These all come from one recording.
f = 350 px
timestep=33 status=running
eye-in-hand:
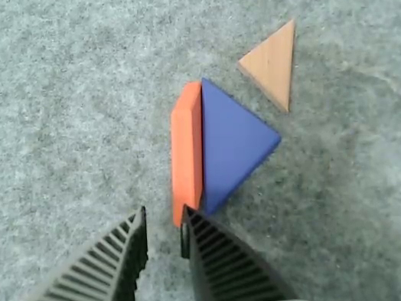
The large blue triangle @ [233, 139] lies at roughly 14.6 centimetres from the camera.
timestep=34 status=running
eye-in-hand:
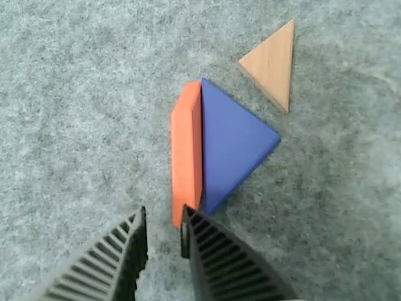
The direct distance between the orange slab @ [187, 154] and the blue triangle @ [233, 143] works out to 2.2 centimetres.
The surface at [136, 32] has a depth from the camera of 18.0 centimetres.
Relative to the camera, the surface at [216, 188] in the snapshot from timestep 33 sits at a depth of 14.6 centimetres.
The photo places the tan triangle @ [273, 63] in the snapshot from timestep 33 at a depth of 15.5 centimetres.
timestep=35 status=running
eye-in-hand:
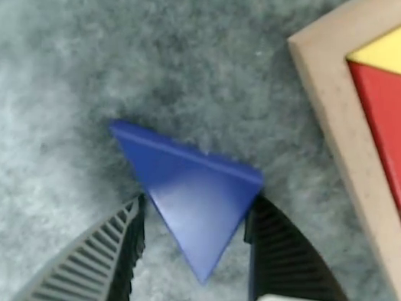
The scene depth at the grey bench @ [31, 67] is 10.3 centimetres.
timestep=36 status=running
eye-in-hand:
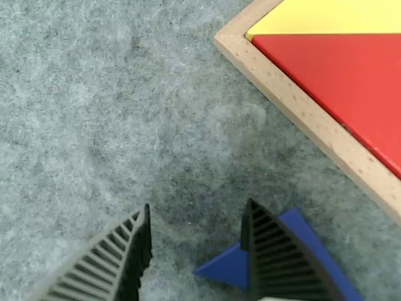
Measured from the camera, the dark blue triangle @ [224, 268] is 13.4 centimetres away.
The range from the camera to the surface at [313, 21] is 14.5 centimetres.
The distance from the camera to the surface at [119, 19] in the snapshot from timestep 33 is 18.4 centimetres.
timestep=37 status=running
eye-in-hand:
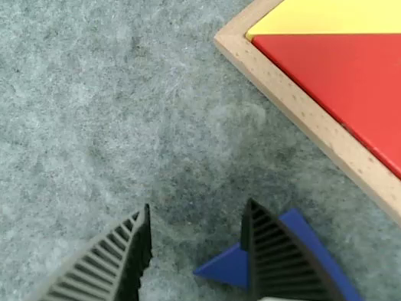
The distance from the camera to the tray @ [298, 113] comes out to 13.8 centimetres.
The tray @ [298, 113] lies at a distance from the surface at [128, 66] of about 7.9 centimetres.
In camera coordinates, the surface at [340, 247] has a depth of 13.5 centimetres.
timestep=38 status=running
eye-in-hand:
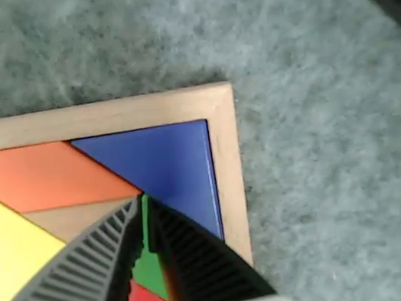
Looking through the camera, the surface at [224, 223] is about 13.2 centimetres away.
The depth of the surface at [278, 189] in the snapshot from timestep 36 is 14.1 centimetres.
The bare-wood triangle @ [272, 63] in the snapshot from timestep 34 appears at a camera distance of 15.4 centimetres.
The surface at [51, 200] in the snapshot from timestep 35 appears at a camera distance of 12.3 centimetres.
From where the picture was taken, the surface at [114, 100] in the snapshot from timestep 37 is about 16.0 centimetres away.
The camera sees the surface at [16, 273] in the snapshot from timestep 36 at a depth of 14.8 centimetres.
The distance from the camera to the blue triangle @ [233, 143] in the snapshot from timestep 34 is 14.5 centimetres.
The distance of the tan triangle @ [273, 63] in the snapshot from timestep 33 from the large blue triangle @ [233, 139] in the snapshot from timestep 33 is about 3.9 centimetres.
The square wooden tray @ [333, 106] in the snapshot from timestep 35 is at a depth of 10.2 centimetres.
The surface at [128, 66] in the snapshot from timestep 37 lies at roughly 16.2 centimetres from the camera.
